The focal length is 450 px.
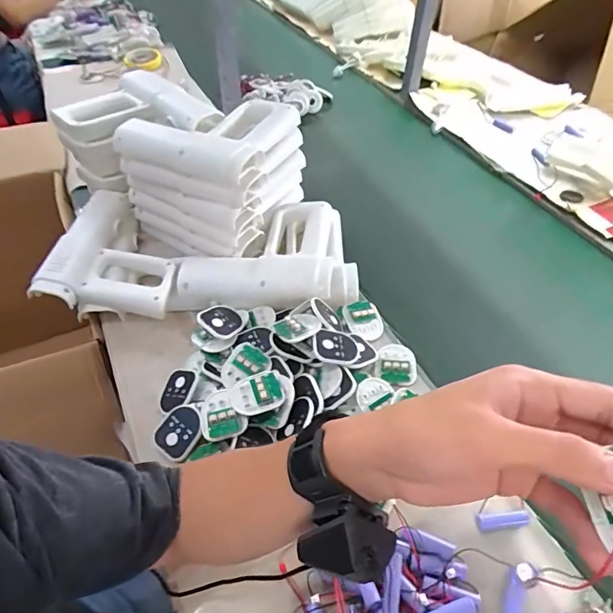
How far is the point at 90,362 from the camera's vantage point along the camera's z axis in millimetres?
591

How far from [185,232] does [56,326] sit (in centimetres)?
58.1

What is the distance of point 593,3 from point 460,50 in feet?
2.54

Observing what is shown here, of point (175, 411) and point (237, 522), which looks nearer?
point (237, 522)

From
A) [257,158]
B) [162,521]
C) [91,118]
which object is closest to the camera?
[162,521]

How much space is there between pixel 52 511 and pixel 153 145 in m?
0.48

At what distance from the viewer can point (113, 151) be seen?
0.64 meters

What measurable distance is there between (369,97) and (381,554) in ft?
3.56

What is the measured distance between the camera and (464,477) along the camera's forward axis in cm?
22.2

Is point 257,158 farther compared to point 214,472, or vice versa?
point 257,158

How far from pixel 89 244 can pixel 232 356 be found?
28.1 centimetres

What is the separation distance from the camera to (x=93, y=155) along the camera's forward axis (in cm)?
66.0

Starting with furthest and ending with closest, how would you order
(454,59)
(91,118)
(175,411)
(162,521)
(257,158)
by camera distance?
(454,59), (91,118), (257,158), (175,411), (162,521)

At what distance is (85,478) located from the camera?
0.33m

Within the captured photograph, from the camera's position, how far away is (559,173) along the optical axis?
2.776 ft

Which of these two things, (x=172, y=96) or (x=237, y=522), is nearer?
(x=237, y=522)

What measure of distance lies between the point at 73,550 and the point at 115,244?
1.525 feet

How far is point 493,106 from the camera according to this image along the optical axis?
40.49 inches

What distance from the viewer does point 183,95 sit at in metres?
0.70

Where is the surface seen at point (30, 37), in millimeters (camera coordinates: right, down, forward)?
(-829, -807, 1358)

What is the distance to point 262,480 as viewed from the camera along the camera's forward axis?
0.35m

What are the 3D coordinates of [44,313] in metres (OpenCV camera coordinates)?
(-0.601, 0.016, 1.037)

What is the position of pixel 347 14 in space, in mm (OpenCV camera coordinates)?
(115, -829, 1281)
